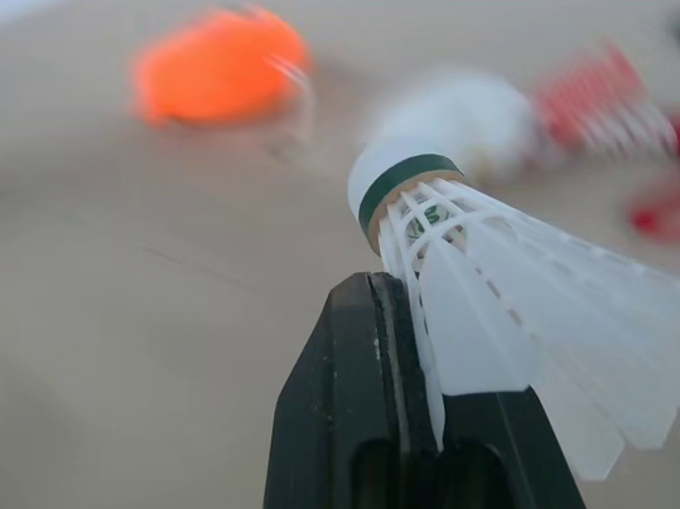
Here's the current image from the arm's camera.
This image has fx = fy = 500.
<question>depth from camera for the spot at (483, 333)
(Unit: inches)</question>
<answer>2.6 in.</answer>
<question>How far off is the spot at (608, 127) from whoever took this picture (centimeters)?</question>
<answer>21.4 cm.</answer>
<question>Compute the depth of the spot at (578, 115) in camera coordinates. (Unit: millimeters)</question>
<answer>206 mm.</answer>
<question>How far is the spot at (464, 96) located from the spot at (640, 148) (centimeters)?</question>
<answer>7.9 cm.</answer>
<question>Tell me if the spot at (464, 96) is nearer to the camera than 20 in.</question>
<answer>Yes.</answer>
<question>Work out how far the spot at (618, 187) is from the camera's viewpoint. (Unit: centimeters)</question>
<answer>19.3 cm.</answer>
